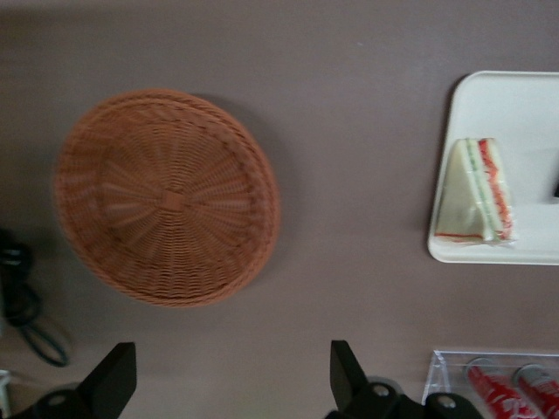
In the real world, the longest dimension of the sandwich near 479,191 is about 13.6 centimetres.
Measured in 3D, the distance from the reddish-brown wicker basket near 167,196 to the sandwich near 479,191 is 40.0 centimetres.
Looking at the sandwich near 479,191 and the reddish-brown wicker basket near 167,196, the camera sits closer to the sandwich.
